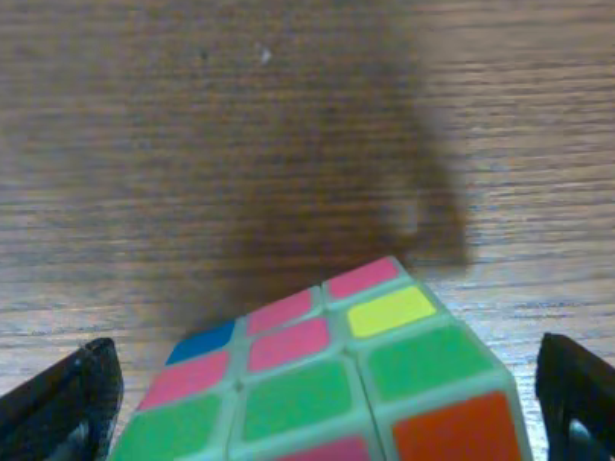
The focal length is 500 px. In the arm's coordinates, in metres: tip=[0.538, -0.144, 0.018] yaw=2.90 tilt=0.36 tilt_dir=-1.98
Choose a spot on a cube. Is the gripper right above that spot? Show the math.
Cube: at (347, 376)
Going straight down, the gripper lands at: (314, 366)
Gap right in the picture ≈ 0.005 m
Gap up in the picture ≈ 0.006 m, ignoring height (the point only appears below the landing spot because of the viewpoint)
Picture right, in the arm's axes = (cos(yaw), sin(yaw)) = (cos(2.90), sin(2.90)) = (-0.971, 0.239)
Picture up, in the arm's axes = (-sin(yaw), cos(yaw)) = (-0.239, -0.971)
Move = gap right × picture right + gap up × picture up = 0.005 × (-0.971, 0.239) + 0.006 × (-0.239, -0.971) = (-0.006, -0.005) m
Goal = tip + move = (0.538, -0.144) + (-0.006, -0.005) = (0.532, -0.149) m
Distance to move = √((-0.006)² + (-0.005)²) = 0.008 m
Lined up (within 0.02 m)? 0.008 < 0.02, so yes
